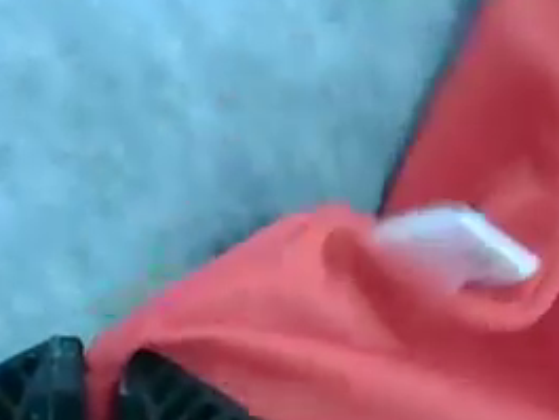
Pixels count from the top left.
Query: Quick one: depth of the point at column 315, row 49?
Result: 14.6 cm from the camera.
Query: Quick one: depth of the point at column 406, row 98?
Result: 15.2 cm from the camera.
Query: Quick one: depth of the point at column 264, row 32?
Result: 14.3 cm from the camera.
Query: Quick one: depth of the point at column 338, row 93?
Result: 15.0 cm from the camera.
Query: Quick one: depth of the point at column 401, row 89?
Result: 15.1 cm from the camera.
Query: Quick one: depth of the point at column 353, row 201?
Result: 15.8 cm from the camera.
